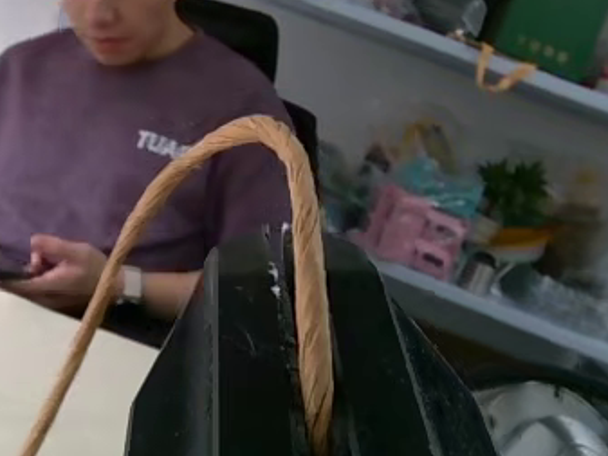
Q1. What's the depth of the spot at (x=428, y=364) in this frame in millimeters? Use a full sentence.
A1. The spot at (x=428, y=364) appears at a camera distance of 72 millimetres.

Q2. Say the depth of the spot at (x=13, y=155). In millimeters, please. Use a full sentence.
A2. Relative to the camera, the spot at (x=13, y=155) sits at a depth of 903 millimetres.

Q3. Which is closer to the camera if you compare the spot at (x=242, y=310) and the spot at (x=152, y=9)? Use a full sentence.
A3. Between the spot at (x=242, y=310) and the spot at (x=152, y=9), the one more in the foreground is the spot at (x=242, y=310).

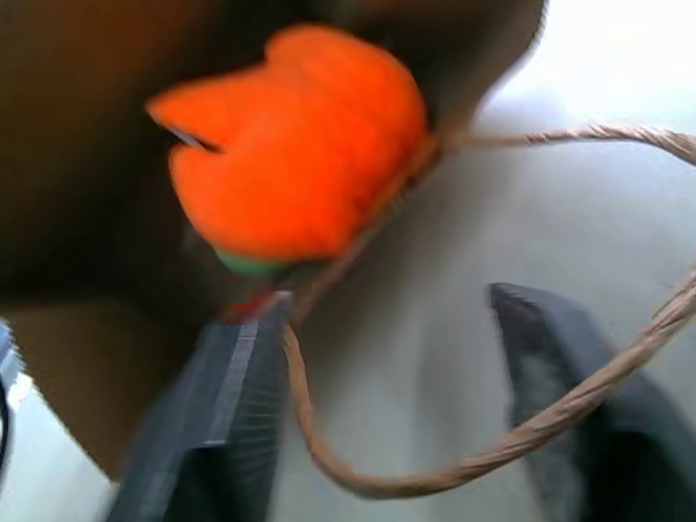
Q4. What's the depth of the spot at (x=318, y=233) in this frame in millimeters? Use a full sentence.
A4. The spot at (x=318, y=233) appears at a camera distance of 158 millimetres.

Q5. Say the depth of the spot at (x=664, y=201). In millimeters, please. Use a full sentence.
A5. Relative to the camera, the spot at (x=664, y=201) sits at a depth of 124 millimetres.

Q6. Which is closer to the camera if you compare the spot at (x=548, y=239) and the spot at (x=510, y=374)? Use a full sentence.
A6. Between the spot at (x=548, y=239) and the spot at (x=510, y=374), the one more in the foreground is the spot at (x=510, y=374).

